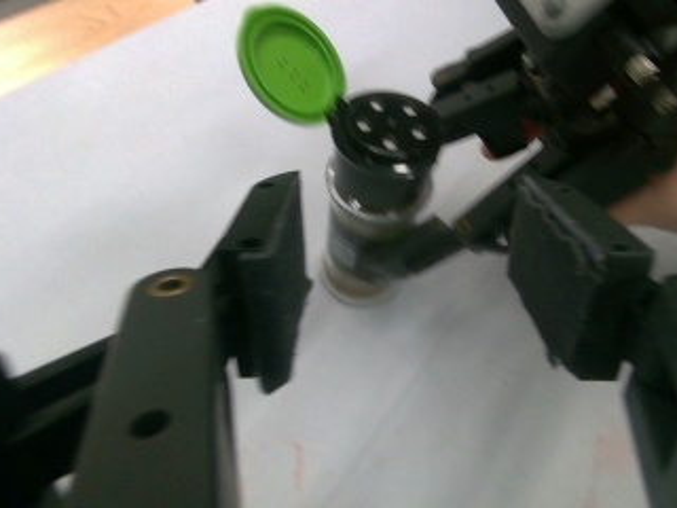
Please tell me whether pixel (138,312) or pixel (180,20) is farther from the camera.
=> The more distant is pixel (180,20).
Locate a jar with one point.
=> (377,200)
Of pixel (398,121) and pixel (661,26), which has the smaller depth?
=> Should be pixel (661,26).
